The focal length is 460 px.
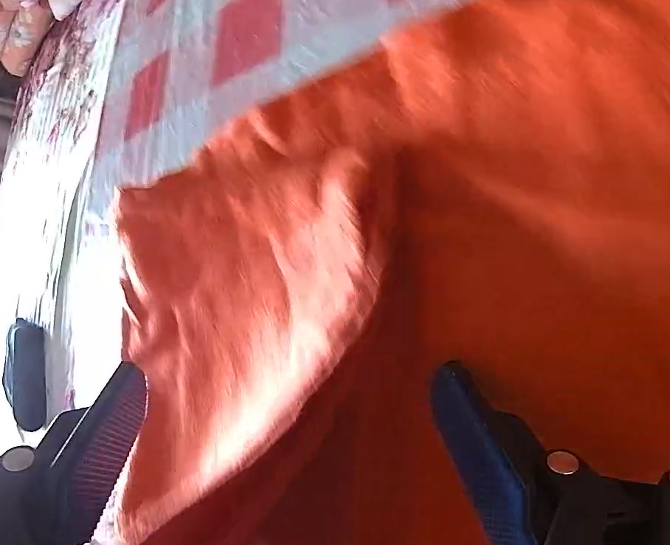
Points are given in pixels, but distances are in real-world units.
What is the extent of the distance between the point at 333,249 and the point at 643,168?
0.290ft

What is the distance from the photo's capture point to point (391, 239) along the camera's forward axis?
12.4 centimetres

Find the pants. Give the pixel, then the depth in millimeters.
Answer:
[580,221], 92 millimeters

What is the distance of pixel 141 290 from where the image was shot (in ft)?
0.67

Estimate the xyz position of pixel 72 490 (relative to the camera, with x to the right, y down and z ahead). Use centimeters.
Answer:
(-4.9, 4.3, 7.0)

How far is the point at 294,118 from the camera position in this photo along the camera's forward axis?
150mm

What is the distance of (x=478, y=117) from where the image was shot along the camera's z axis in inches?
4.23

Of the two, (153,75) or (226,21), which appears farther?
(153,75)

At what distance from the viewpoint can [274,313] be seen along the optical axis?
161 millimetres

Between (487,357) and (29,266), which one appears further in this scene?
(29,266)

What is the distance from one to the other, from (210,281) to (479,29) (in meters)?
0.14

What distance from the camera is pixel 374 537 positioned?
0.13 metres

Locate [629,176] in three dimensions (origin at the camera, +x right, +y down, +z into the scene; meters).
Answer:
(0.066, -0.020, 0.083)

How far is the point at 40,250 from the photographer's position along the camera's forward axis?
84.6 centimetres

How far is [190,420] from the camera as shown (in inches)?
7.50

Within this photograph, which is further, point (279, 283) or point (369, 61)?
point (279, 283)

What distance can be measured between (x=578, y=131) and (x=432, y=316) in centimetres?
6.0

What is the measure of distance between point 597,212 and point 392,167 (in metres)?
0.06
